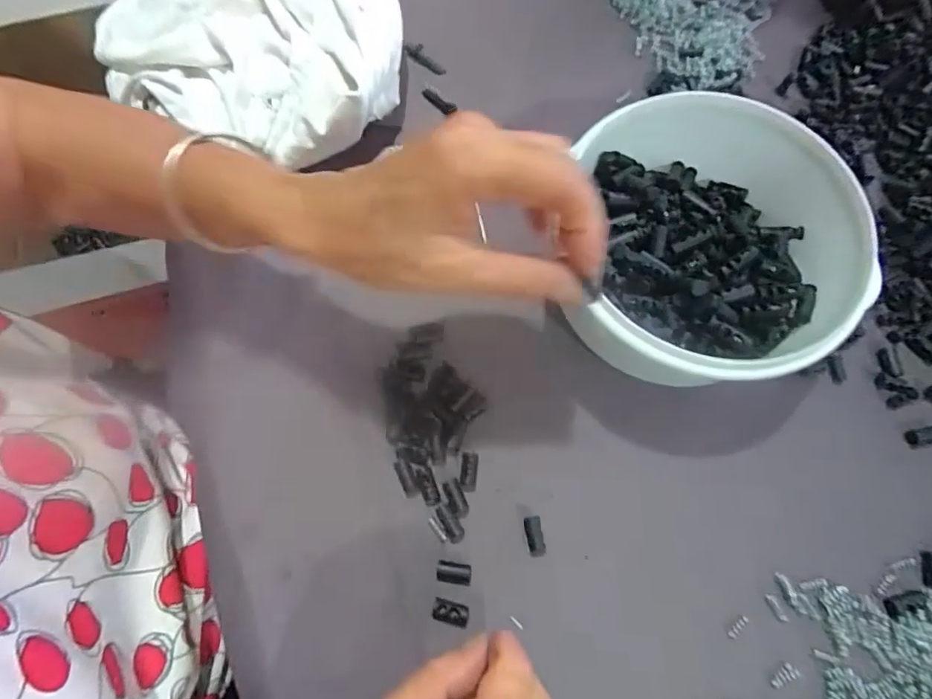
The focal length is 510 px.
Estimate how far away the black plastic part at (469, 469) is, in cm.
29.3
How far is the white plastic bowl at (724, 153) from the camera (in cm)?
29.7
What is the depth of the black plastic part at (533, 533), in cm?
29.0
